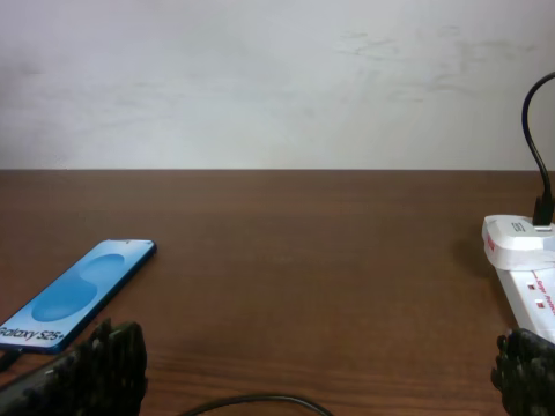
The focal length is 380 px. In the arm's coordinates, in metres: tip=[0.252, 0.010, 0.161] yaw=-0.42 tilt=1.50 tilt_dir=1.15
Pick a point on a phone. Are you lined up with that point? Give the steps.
Phone: pixel (46, 324)
Going straight down, the gripper lands: below the picture
Error right in the picture ≈ -0.260 m
Error up in the picture ≈ 0.173 m
Picture right, in the arm's axes = (cos(yaw), sin(yaw)) = (cos(-0.42), sin(-0.42)) = (0.913, -0.408)
Picture up, in the arm's axes = (-sin(yaw), cos(yaw)) = (0.408, 0.913)
Move = error right * picture right + error up * picture up = -0.260 * (0.913, -0.408) + 0.173 * (0.408, 0.913) = (-0.167, 0.264) m
Target = tip + move = (0.252, 0.010) + (-0.167, 0.264) = (0.085, 0.274) m
Length of the move = sqrt((-0.167)^2 + 0.264^2) = 0.312 m
Lined up (within 0.02 m)? 0.312 >= 0.02, so no
